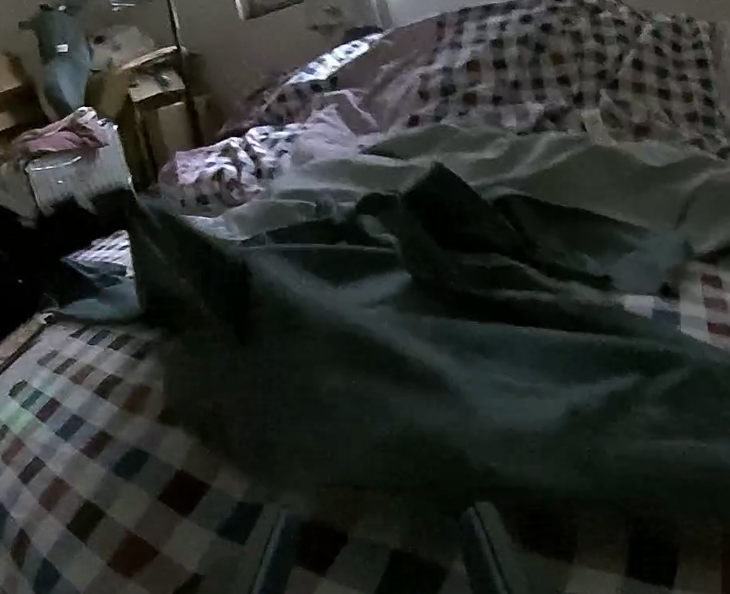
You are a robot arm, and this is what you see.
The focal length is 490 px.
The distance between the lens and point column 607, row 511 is 7.4 in.
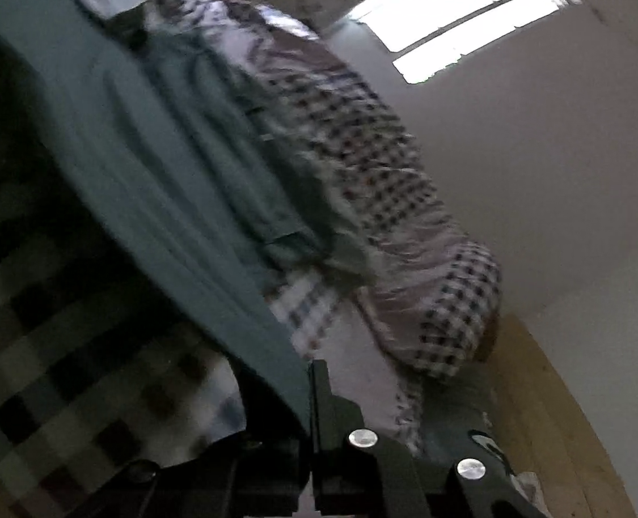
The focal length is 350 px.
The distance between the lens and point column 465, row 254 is 37.3 in.
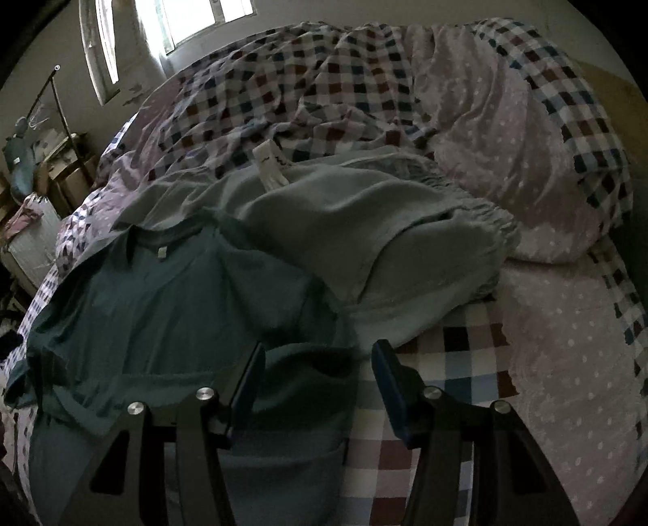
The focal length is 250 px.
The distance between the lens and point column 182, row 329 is 8.7 in.
